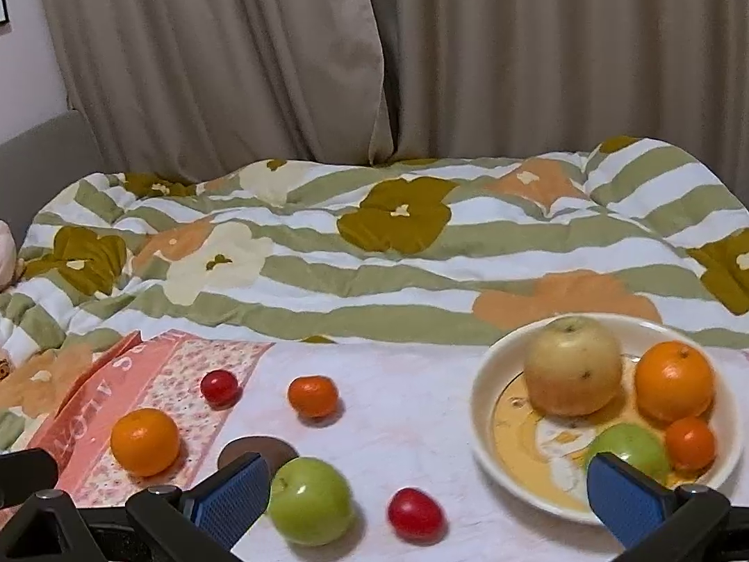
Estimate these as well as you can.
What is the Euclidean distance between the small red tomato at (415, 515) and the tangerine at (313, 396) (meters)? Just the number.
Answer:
0.133
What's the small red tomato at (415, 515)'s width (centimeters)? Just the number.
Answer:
4.0
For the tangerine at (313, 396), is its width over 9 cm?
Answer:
No
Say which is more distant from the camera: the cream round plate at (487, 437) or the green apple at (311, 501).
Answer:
cream round plate
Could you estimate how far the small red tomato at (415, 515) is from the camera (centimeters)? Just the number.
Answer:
29.8
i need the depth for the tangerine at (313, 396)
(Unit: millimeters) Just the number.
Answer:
386
